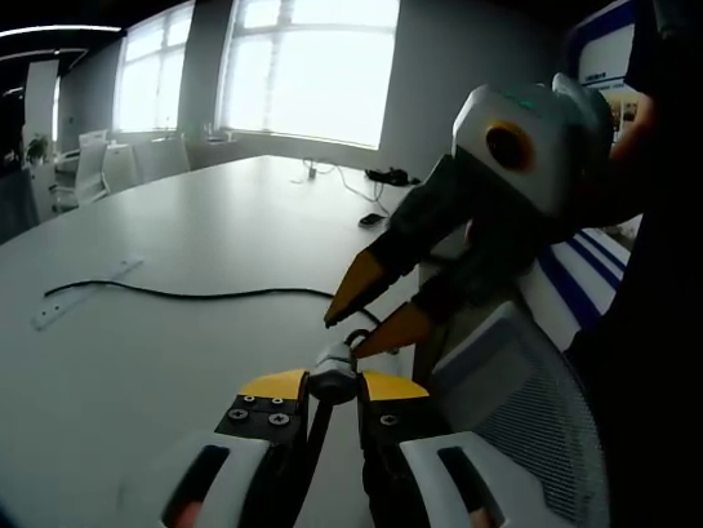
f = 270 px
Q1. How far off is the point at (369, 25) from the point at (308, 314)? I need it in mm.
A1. ~2557 mm

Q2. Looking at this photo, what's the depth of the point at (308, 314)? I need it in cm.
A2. ~45.8 cm

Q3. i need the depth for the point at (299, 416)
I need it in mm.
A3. ~79 mm

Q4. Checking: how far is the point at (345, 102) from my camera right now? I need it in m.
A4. ~2.143 m

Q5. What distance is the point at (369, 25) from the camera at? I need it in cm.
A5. ~174.0 cm

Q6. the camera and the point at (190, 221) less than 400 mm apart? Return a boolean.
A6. false

